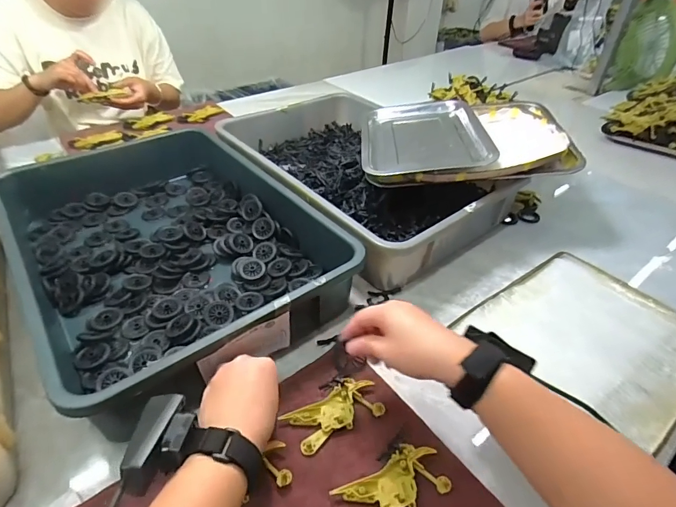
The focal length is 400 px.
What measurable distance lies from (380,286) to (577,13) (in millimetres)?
1484

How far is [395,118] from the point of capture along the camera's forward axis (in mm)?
801

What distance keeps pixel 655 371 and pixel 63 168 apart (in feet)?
2.999

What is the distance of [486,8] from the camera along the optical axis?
190.2 cm

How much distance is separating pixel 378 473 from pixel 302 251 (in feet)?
1.112

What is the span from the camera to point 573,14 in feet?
4.789

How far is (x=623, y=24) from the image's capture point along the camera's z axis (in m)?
1.132

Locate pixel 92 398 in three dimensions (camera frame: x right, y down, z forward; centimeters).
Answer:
(-21.0, 12.4, 34.5)

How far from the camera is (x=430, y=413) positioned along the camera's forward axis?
17.75 inches

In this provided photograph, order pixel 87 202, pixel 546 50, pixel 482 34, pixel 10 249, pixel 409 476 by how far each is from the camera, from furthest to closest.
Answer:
1. pixel 482 34
2. pixel 546 50
3. pixel 87 202
4. pixel 10 249
5. pixel 409 476

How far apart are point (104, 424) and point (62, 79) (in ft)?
2.789

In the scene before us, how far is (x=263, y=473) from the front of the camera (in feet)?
1.272

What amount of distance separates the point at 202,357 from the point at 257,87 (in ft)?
4.711

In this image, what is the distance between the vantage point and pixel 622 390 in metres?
0.465

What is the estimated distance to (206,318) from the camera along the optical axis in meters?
0.518

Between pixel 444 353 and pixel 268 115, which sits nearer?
pixel 444 353

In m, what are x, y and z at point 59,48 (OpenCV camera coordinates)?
(-0.695, -0.511, 1.006)

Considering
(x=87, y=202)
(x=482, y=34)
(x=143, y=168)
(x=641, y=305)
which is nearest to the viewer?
(x=641, y=305)

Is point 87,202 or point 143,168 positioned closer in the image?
point 87,202

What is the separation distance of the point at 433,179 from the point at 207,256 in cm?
36.5

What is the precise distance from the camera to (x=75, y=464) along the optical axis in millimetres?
404

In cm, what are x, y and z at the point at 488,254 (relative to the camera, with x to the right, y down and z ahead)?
(24.9, 0.1, 66.5)

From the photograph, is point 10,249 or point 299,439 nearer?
point 299,439
